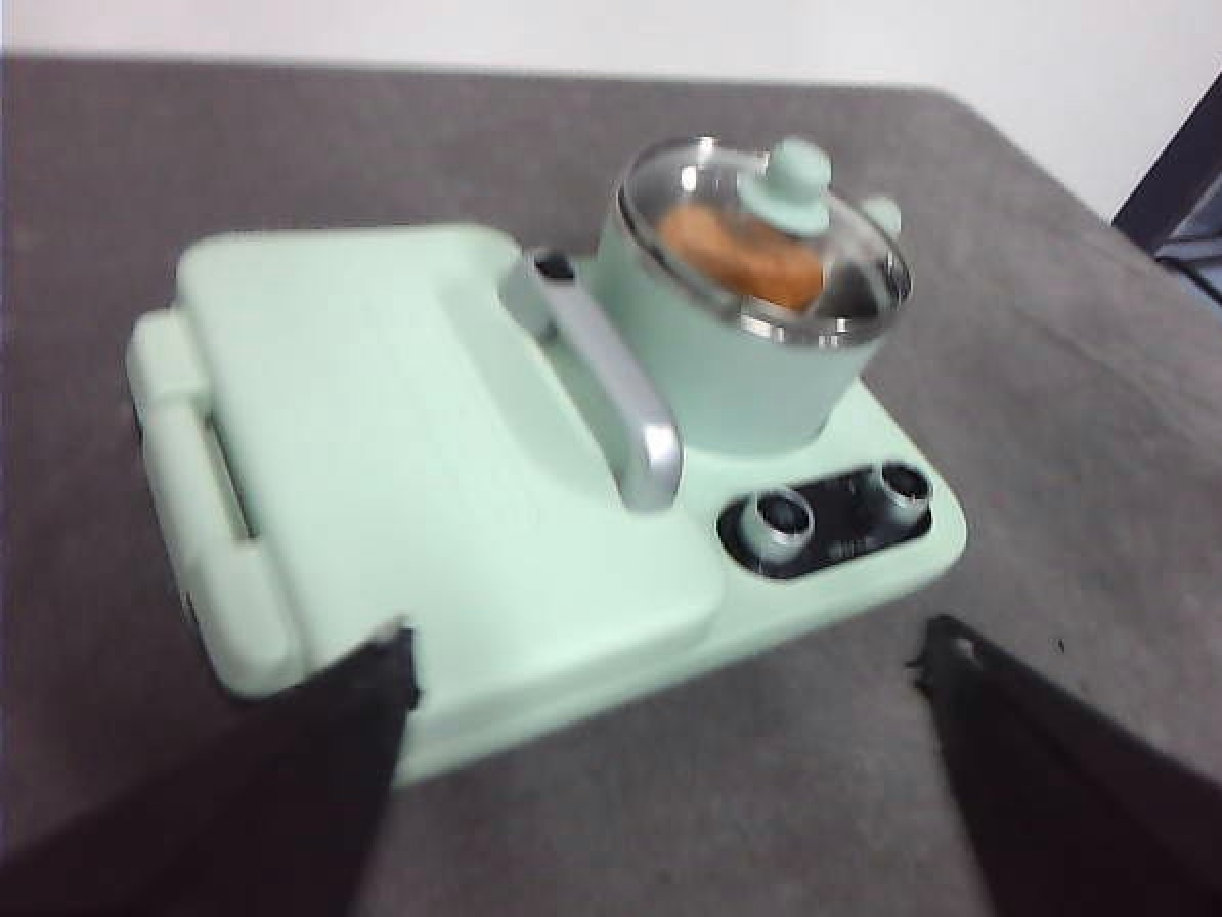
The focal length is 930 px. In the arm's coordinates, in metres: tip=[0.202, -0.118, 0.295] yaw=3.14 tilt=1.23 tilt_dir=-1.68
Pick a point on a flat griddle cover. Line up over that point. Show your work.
Flat griddle cover: at (391, 428)
Spot straight below the gripper: below the image
Error right in the image ≈ -0.067 m
Error up in the image ≈ 0.209 m
Image right, in the arm's axes = (cos(yaw), sin(yaw)) = (cos(3.14), sin(3.14)) = (-1.000, 0.002)
Image up, in the arm's axes = (-sin(yaw), cos(yaw)) = (-0.002, -1.000)
Move = error right * image right + error up * image up = -0.067 * (-1.000, 0.002) + 0.209 * (-0.002, -1.000) = (0.067, -0.209) m
Target = tip + move = (0.202, -0.118) + (0.067, -0.209) = (0.269, -0.327) m
Length of the move = sqrt(0.067^2 + (-0.209)^2) = 0.219 m
Already lined up (within 0.02 m)? 0.219 >= 0.02, so no
